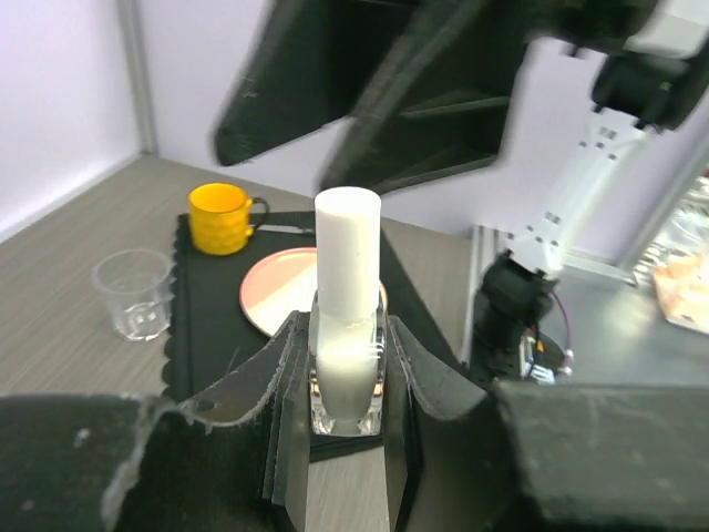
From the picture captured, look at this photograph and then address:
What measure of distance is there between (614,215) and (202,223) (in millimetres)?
719

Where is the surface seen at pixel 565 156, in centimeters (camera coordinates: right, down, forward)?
(36.9, -19.6, 76.0)

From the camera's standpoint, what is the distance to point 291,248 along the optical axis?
72.3cm

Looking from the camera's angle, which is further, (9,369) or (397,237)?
(397,237)

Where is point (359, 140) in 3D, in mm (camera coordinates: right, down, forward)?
(1, -37, 127)

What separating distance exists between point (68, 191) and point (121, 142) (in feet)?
0.544

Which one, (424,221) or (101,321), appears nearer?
(101,321)

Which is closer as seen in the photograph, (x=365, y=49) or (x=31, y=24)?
(x=365, y=49)

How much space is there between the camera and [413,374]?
0.090m

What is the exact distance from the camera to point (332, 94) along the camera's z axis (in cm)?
17.4

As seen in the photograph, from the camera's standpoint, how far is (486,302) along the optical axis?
0.657m

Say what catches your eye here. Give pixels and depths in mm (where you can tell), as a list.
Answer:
- clear cup (135, 293)
- white cap (348, 253): 100 mm
- small clear bottle (347, 353)
- yellow mug (218, 217): 635 mm

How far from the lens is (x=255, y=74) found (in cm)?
14.6

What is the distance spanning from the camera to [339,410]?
11.9cm

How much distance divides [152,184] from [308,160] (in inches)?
11.99

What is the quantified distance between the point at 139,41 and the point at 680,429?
39.47 inches

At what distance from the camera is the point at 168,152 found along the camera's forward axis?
37.46 inches

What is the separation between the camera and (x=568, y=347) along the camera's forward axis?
25.32 inches
